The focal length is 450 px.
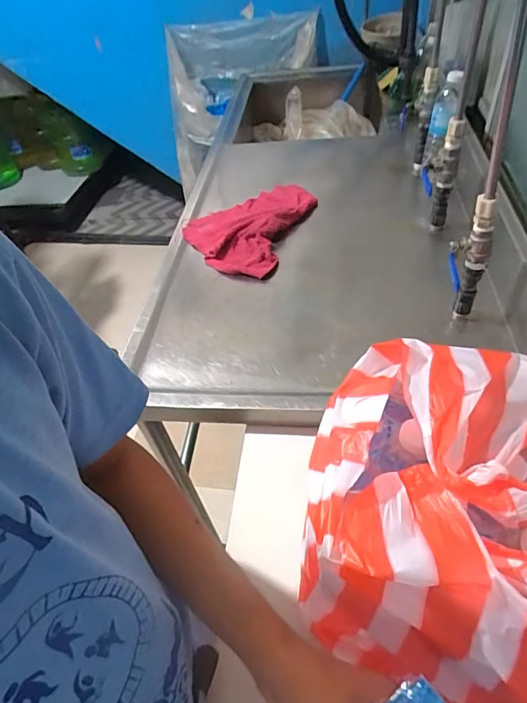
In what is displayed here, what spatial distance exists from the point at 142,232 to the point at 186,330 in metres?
1.86

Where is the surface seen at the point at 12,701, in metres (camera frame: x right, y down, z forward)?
(-0.128, 0.178, 0.228)

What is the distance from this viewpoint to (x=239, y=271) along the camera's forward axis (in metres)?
0.83

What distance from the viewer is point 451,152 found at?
2.385 ft

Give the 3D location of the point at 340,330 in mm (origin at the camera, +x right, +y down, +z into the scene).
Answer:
(124, -34, 716)

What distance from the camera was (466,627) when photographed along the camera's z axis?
305 millimetres

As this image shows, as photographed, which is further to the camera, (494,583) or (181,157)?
(181,157)

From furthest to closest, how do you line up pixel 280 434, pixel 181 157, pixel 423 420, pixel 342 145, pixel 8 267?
pixel 181 157
pixel 342 145
pixel 280 434
pixel 423 420
pixel 8 267

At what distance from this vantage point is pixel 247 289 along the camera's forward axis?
0.82 meters

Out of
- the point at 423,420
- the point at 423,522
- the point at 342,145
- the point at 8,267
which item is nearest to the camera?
the point at 8,267

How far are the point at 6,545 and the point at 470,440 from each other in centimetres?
32.4

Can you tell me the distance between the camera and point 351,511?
0.34 meters

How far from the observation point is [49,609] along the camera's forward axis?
23.8cm

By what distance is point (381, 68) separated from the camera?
116.0cm

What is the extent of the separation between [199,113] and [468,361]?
1474 millimetres

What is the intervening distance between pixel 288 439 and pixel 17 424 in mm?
446

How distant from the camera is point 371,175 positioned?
1.03 meters

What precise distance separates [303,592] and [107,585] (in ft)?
0.90

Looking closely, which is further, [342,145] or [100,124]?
[100,124]

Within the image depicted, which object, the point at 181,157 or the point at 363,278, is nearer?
the point at 363,278

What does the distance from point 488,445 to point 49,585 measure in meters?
0.33

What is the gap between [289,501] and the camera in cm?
61.0

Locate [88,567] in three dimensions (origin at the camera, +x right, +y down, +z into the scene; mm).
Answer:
(-99, 122, 253)
